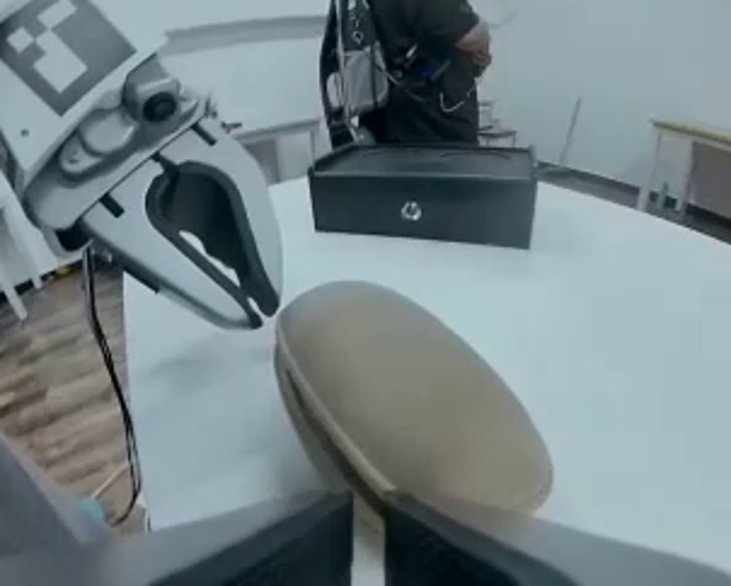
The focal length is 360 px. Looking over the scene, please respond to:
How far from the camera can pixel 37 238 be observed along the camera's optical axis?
7.147 feet

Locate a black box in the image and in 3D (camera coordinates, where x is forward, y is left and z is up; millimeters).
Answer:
[419, 199], at (376, -57, 98)

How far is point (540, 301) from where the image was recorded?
29.8 cm

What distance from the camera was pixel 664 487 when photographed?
6.03 inches

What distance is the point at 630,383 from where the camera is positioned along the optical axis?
0.219m

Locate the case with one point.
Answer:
(415, 400)

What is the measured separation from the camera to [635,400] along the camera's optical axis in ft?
0.677

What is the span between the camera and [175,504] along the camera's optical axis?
0.158 metres

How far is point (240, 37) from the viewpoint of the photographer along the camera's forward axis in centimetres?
249.0

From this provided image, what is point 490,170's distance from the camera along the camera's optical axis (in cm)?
35.6

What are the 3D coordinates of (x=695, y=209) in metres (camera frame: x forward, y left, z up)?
(2.452, -2.806, 0.737)

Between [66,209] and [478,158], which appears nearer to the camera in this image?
[66,209]

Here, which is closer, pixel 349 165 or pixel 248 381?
pixel 248 381

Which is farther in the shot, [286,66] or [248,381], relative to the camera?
[286,66]

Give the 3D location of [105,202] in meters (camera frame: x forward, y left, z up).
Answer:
(0.144, 0.118, 0.042)

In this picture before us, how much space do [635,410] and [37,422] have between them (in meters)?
1.884

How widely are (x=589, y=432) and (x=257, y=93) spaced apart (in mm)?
3303

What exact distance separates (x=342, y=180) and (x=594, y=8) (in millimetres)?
3910

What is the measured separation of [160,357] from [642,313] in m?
0.402
